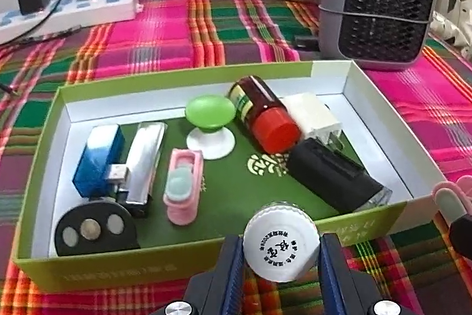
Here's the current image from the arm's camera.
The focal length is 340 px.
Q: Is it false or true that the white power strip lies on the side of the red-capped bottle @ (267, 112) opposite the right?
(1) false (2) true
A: (2)
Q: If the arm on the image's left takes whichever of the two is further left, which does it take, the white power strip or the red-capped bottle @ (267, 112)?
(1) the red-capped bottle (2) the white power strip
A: (2)
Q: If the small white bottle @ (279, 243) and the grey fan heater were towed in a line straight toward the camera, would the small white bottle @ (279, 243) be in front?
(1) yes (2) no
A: (1)
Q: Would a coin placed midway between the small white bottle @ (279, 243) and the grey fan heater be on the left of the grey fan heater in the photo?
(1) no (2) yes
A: (2)
